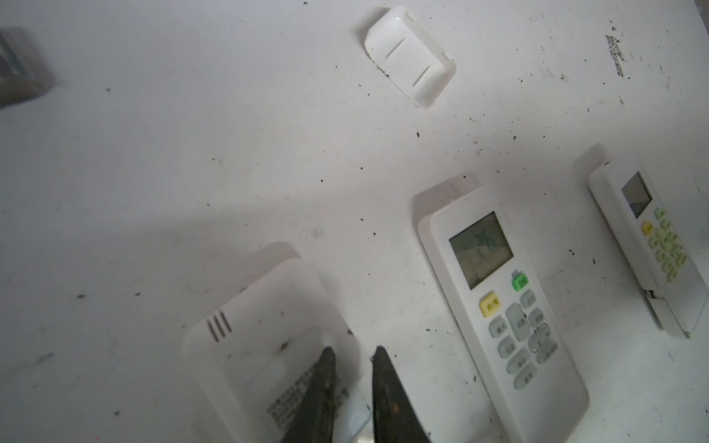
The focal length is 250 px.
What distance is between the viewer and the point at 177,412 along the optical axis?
0.092m

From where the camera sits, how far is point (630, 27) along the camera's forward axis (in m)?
0.282

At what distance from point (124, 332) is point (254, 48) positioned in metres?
0.129

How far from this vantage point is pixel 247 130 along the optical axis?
0.118 metres

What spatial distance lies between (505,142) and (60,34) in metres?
0.239

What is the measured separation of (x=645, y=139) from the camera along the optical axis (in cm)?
24.6

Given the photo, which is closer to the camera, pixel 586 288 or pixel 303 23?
pixel 303 23

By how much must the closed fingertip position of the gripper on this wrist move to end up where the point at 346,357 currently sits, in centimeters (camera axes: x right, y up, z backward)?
(-0.2, -0.2, -0.5)

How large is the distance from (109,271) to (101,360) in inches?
1.12

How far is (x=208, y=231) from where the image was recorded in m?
0.105

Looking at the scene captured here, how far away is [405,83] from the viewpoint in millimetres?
154

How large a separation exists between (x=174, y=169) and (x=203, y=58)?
53mm

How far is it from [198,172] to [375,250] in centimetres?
8.8

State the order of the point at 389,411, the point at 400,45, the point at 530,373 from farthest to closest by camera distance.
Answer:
the point at 400,45 > the point at 530,373 > the point at 389,411

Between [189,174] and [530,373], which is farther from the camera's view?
[530,373]

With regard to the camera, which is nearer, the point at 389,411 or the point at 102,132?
the point at 389,411

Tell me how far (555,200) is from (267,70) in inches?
8.23

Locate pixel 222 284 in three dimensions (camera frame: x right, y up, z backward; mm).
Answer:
(-54, -26, -104)

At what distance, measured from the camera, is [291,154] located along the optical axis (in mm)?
123

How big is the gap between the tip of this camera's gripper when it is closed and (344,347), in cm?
0.6

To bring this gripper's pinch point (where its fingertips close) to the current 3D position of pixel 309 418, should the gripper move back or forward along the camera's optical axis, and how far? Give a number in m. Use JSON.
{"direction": "back", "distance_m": 0.031}

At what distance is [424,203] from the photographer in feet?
0.472

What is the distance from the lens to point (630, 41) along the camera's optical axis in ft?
0.901

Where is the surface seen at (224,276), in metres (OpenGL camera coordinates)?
(-0.054, -0.024, -0.104)

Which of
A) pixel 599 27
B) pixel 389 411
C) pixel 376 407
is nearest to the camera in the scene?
pixel 389 411

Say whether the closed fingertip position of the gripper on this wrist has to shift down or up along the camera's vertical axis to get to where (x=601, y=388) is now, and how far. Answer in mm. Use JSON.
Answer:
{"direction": "down", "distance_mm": 57}

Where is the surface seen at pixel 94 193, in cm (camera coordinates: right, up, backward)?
(-9.8, 0.8, -9.5)
